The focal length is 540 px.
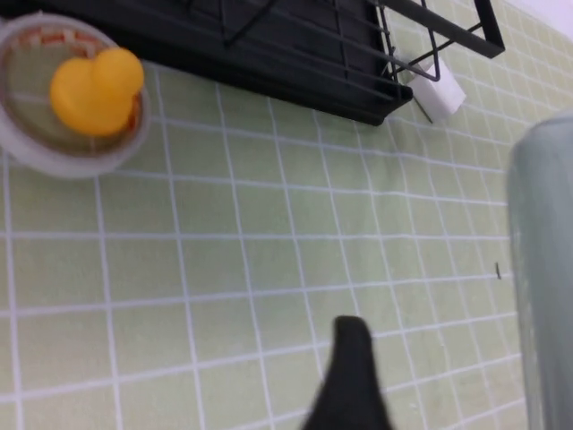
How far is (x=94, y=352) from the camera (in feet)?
0.97

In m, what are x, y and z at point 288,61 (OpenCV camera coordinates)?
(0.004, -0.134, 0.450)

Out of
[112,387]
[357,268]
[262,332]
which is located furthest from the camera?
[357,268]

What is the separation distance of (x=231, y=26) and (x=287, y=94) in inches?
2.85

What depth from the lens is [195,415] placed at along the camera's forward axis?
317 millimetres

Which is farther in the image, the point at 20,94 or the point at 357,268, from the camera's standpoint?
the point at 357,268

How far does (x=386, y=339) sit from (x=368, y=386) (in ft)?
1.20

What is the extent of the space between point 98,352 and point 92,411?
0.03 meters

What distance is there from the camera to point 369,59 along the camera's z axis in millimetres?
529

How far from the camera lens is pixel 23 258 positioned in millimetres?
292

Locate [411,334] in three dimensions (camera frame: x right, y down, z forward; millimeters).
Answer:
(108, 95, 457)

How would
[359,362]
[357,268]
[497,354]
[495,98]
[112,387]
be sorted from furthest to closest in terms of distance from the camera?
1. [495,98]
2. [497,354]
3. [357,268]
4. [112,387]
5. [359,362]

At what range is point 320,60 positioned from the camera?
474 mm

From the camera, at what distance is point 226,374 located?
0.34 meters

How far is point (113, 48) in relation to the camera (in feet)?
1.15

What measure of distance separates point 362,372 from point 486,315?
48.9 centimetres

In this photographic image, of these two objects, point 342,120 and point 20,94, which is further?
point 342,120

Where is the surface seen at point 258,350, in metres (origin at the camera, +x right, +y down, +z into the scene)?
(-0.017, 0.085, 0.359)

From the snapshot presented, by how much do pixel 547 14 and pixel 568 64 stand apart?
111 mm

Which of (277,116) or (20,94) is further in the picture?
(277,116)

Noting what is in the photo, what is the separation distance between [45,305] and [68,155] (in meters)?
0.09

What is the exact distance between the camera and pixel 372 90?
493mm

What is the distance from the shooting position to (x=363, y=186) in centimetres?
49.3
